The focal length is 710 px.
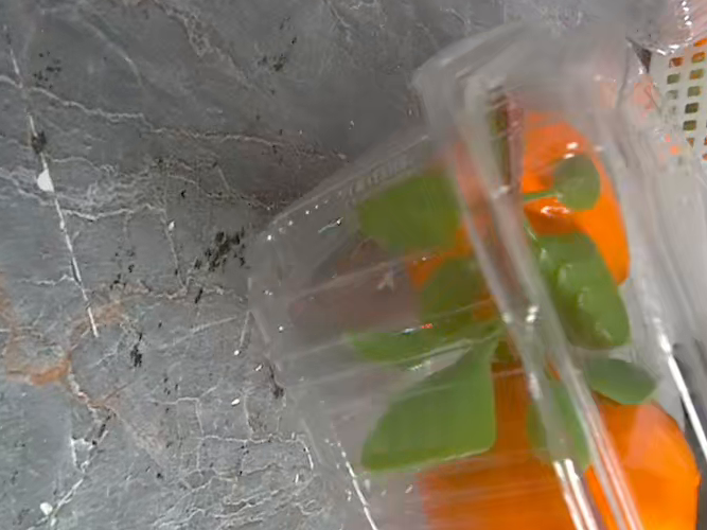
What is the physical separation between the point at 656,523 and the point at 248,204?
121 millimetres

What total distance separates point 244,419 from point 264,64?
0.095 m

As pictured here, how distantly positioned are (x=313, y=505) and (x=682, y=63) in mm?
379

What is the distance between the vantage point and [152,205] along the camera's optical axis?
0.559 ft

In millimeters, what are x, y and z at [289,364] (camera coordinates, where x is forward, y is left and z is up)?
(209, 20, -27)

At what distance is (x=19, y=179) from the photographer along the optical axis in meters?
0.142

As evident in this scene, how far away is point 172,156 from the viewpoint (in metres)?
0.174

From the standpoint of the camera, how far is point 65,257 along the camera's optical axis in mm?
152

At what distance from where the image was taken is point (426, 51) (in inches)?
10.55

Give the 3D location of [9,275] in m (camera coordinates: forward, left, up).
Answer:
(0.141, 0.072, -0.002)

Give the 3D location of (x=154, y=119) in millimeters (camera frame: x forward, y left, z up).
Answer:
(168, 49, 33)

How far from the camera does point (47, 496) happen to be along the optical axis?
6.04 inches

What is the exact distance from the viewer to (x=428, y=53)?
270 mm

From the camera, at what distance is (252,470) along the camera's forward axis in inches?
8.21

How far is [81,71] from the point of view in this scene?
151 millimetres
